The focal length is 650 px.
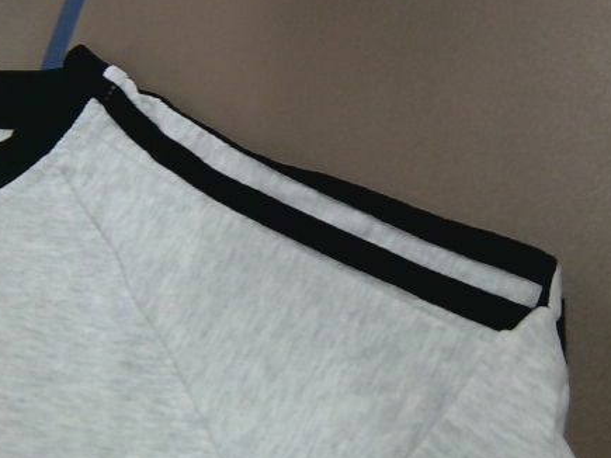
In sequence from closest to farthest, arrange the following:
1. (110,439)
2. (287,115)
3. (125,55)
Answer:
(110,439), (287,115), (125,55)

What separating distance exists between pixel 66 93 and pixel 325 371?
16.5 cm

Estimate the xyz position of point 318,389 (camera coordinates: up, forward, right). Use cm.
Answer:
(-5.6, 23.1, 0.5)

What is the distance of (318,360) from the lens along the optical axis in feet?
0.767

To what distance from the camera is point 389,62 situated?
0.265 meters

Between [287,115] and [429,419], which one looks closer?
[429,419]

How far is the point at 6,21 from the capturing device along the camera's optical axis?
314 mm

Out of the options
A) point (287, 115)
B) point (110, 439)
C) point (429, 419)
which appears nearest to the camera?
point (429, 419)

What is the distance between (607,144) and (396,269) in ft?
0.302

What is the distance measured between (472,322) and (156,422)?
119 millimetres

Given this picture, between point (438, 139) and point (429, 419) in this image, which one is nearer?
point (429, 419)

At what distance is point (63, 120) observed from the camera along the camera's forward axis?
0.284 m

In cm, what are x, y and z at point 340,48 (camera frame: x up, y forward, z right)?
(7.6, 27.1, 1.5)

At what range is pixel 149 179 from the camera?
26.9 centimetres

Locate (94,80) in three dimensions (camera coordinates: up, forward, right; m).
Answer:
(0.064, 0.282, -0.090)

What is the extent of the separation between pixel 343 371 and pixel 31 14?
22.4 cm

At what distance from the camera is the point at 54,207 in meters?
0.277

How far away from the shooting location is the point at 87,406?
0.249 m

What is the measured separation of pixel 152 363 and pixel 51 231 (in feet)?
0.243

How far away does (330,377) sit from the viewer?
23.1cm

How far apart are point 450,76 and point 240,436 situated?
0.158m

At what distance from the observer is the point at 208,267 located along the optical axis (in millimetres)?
253

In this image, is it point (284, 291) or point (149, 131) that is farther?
point (149, 131)
